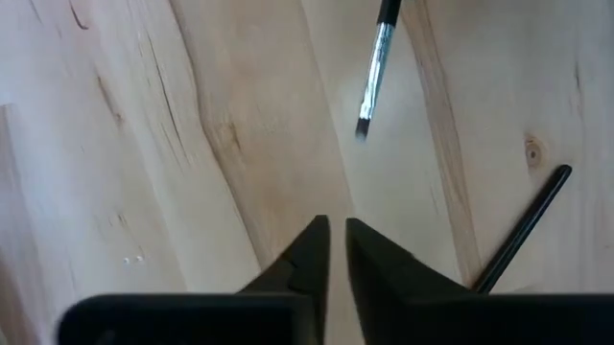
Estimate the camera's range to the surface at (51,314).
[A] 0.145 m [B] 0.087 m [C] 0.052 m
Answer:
[A]
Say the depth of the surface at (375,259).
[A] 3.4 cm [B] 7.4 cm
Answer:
[B]
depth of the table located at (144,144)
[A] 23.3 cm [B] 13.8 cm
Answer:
[B]
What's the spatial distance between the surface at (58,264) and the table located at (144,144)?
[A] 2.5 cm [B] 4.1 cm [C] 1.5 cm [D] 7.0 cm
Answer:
[D]
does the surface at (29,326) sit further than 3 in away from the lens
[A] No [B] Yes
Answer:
[B]
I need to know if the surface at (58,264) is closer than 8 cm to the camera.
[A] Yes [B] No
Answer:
[B]
